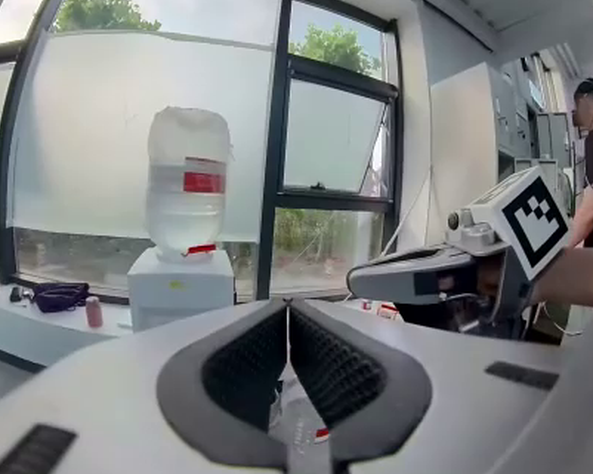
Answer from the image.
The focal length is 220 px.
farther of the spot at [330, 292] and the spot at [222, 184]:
The spot at [330, 292]
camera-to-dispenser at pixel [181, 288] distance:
59.7cm
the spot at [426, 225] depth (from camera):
131.8cm
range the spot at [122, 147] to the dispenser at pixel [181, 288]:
96.1cm
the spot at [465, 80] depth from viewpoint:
89.1cm
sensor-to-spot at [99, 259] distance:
105.7cm
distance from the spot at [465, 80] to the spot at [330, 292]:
156.6cm
